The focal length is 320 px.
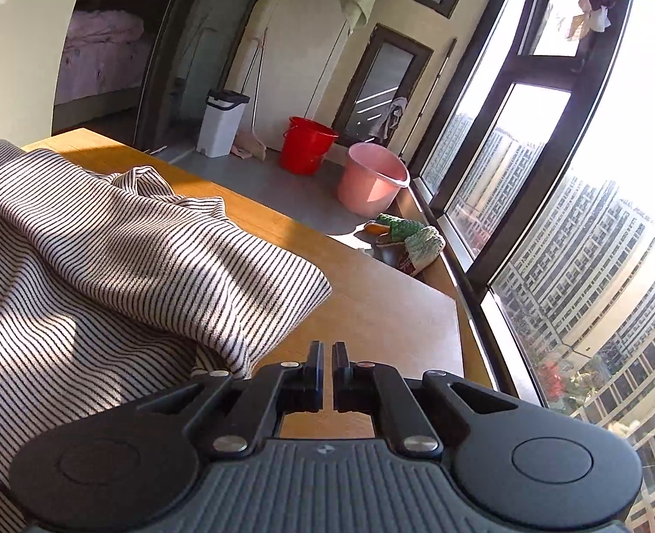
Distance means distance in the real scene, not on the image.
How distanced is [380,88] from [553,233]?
1.69 meters

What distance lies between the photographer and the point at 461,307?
1085mm

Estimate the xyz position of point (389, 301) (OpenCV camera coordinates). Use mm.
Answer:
(60, 34, 311)

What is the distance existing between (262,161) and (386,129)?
93.1 cm

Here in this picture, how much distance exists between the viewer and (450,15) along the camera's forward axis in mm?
1684

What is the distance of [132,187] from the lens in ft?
0.76

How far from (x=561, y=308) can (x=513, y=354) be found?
211 millimetres

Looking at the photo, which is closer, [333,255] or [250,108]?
[333,255]

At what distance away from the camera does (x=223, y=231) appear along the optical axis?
202 millimetres

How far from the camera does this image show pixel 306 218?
63.58 inches

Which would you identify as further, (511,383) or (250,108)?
(250,108)

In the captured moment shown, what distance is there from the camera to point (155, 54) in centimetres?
111.0

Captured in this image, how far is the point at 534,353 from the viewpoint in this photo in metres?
0.84

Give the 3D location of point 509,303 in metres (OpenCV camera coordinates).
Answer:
(0.654, 0.131, 1.028)

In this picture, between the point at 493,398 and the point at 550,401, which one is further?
the point at 550,401

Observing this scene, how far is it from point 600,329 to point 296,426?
34.51 inches

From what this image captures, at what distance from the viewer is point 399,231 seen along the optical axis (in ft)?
5.20

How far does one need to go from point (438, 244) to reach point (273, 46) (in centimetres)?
172.4

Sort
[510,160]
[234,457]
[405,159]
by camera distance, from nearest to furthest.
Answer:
[234,457], [510,160], [405,159]

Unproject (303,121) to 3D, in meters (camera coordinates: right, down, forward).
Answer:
(-0.167, -0.997, 2.072)

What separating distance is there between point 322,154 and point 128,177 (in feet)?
6.29

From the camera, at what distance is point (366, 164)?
2044 mm

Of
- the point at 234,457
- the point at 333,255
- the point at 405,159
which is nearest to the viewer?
the point at 234,457
